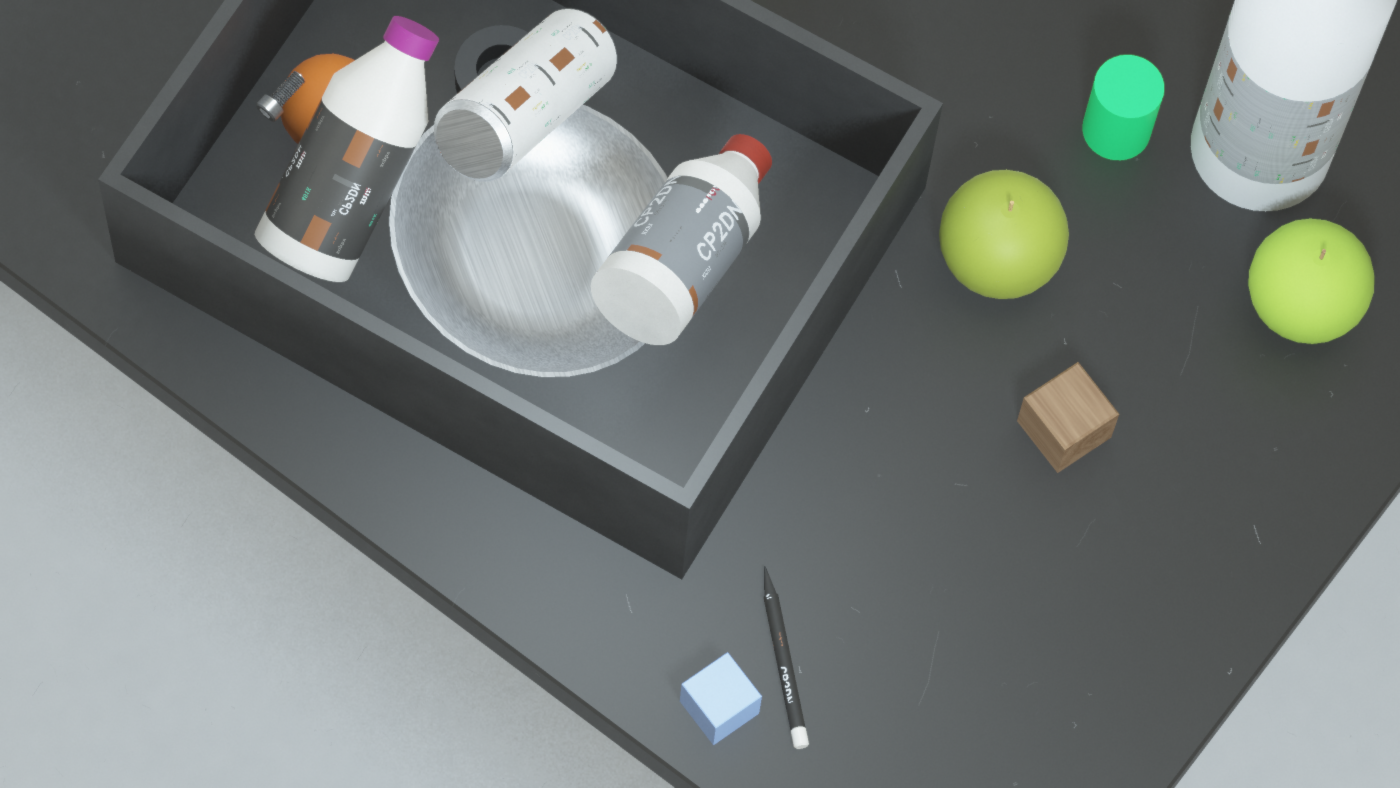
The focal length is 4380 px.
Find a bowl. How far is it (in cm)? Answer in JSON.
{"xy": [524, 245], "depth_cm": 263.4}
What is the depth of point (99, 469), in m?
3.42
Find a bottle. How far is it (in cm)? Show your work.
Location: (683, 243)
Edge pixels: (619, 328), (758, 141)
Size in pixels = √((758 - 619)² + (328 - 141)²) = 233 px
True size ≈ 14.5 cm
Depth = focal length × true size / size in pixels = 4380 × 14.5 / 233 = 272.6 cm
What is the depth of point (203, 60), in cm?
259.5
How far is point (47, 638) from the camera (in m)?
3.36
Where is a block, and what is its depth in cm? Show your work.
Location: (1067, 417)
Edge pixels: (1035, 442), (1101, 391)
Size in pixels = √((1101 - 1035)² + (442 - 391)²) = 83 px
True size ≈ 5.1 cm
Depth = focal length × true size / size in pixels = 4380 × 5.1 / 83 = 269.1 cm
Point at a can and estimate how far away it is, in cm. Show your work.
Location: (525, 95)
Edge pixels: (496, 61), (555, 128)
Size in pixels = √((555 - 496)² + (128 - 61)²) = 89 px
True size ≈ 5.2 cm
Depth = focal length × true size / size in pixels = 4380 × 5.2 / 89 = 255.9 cm
